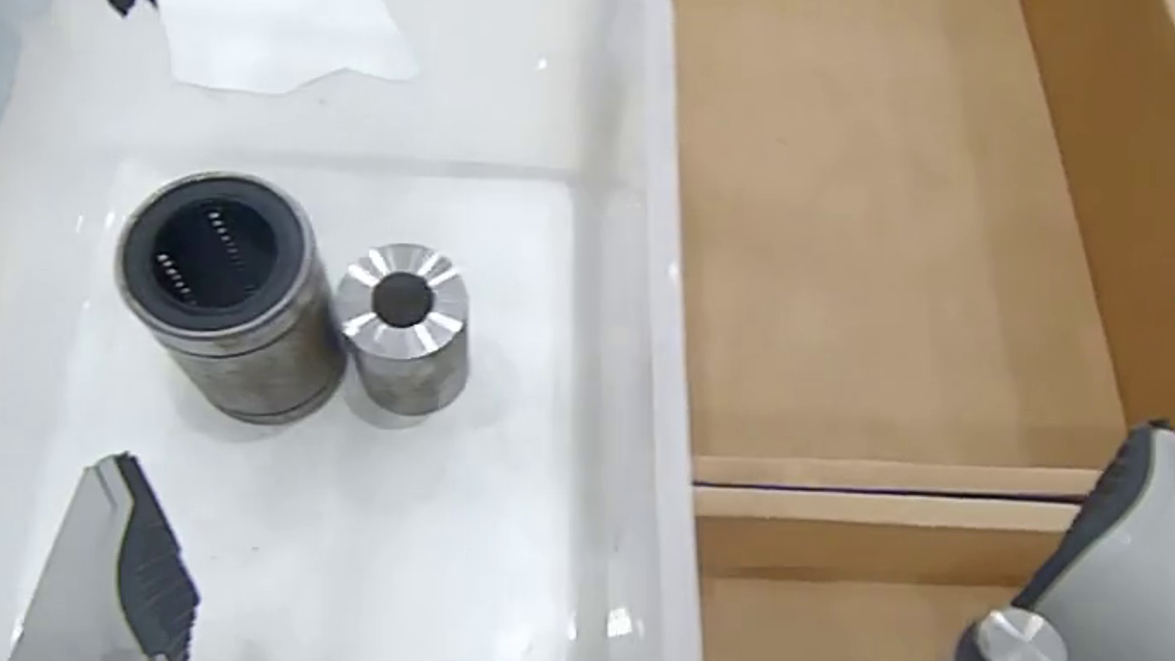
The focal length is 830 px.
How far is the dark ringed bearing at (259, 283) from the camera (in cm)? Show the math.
True size ~ 4.9 cm
Edges: (169, 356), (315, 238)
Size in pixels = sqrt((315 - 169)**2 + (356 - 238)**2) = 188 px
Depth = focal length * true size / size in pixels = 830 * 4.9 / 188 = 21.6 cm
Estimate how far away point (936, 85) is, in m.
0.364
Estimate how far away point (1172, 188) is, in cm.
30.2
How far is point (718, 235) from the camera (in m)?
0.322
